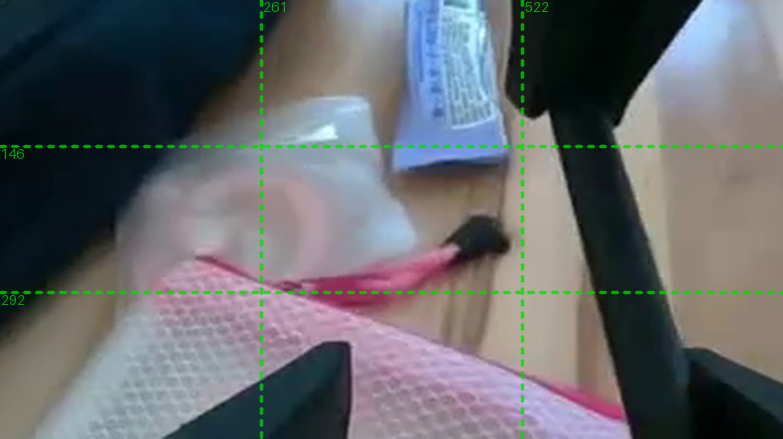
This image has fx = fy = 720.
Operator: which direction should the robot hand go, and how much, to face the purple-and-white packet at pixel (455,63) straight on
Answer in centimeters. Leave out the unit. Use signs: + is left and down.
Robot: +1, -3
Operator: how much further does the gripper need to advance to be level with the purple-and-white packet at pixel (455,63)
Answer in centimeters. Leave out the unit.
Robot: 20
